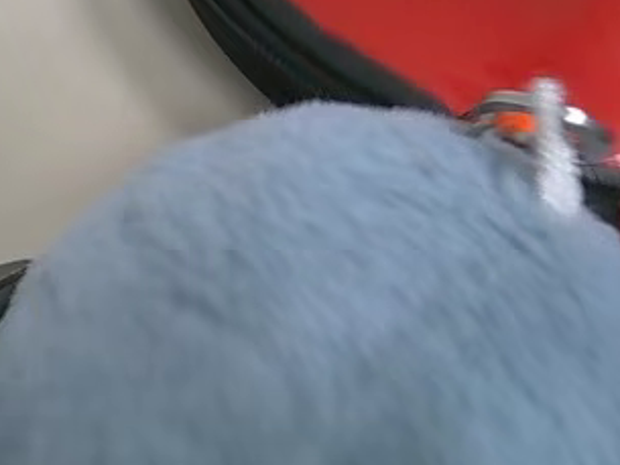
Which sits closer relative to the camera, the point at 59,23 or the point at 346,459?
the point at 346,459

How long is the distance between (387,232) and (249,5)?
2.45 inches

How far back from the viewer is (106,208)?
74 mm

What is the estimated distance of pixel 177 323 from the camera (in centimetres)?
6.6

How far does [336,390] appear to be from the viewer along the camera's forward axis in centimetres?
6.5

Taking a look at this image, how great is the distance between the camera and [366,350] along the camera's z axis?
6.7 cm

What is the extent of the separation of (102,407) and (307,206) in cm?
2.5

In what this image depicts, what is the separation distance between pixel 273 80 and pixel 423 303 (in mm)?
65

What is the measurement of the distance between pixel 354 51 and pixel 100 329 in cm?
6.5

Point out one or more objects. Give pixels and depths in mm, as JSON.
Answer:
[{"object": "fluffy grey-blue pom-pom", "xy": [316, 380], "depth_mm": 65}]

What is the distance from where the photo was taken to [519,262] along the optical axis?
7.2 centimetres

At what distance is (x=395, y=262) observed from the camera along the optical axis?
0.231 feet

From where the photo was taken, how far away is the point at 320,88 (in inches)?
4.57

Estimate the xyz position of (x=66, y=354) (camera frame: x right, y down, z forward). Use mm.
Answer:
(-21, 10, 66)

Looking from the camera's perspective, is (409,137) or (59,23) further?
(59,23)

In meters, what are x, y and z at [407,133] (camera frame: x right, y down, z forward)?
(0.009, -0.010, 0.080)

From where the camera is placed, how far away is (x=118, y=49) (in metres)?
0.146

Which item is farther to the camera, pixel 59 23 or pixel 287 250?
pixel 59 23
